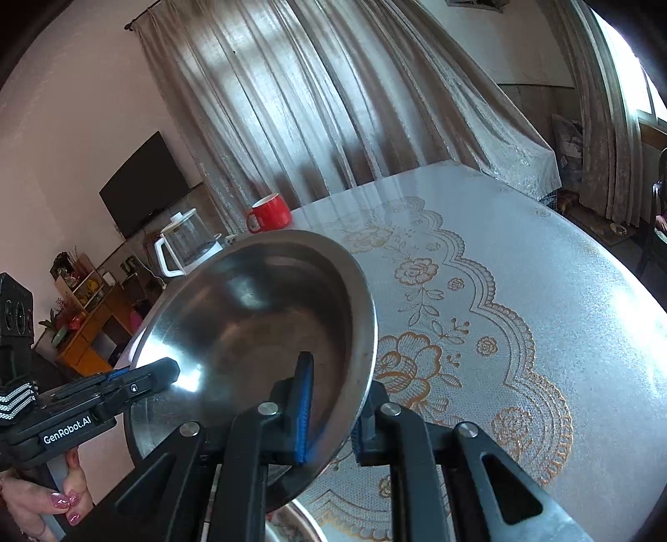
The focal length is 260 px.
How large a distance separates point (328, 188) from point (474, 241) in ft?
4.880

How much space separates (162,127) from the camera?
138.5cm

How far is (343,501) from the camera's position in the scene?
0.141 meters

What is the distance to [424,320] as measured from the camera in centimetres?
24.9

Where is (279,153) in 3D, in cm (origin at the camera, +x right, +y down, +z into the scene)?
(-32.3, -91.8, 152.1)

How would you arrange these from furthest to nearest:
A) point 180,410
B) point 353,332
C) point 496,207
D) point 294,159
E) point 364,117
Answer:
point 294,159, point 364,117, point 496,207, point 180,410, point 353,332

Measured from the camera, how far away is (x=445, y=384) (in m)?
0.186

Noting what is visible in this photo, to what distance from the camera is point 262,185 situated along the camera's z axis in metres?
1.673

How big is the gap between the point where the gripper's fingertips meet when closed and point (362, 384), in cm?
4.6

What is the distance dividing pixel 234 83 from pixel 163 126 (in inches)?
26.99

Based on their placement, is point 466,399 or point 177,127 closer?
point 466,399

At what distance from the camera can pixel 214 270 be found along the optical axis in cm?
17.6

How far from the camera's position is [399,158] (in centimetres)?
148.7

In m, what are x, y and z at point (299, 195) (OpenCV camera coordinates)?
(-0.193, -0.661, 1.683)

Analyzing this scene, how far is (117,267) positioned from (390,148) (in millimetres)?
2899

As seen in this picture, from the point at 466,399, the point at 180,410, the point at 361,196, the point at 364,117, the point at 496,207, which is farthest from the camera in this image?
the point at 364,117

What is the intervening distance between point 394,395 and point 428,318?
91 millimetres

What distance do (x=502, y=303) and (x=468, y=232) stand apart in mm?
151

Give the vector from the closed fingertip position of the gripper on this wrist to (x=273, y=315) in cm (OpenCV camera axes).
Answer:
(-3.9, -2.0, 4.6)

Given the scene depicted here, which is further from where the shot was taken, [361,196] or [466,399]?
[361,196]

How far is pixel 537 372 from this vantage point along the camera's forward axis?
15.0 cm

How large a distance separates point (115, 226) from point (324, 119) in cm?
220.4

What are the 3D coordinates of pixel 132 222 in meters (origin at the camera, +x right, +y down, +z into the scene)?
(-1.829, -0.640, 1.832)

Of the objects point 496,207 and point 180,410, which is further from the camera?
point 496,207

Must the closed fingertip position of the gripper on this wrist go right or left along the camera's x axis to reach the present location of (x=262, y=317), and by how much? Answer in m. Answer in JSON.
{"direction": "left", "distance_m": 0.047}

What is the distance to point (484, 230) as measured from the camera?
12.54 inches

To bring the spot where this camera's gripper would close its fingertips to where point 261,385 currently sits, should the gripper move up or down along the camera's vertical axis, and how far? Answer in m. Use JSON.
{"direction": "down", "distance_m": 0.026}
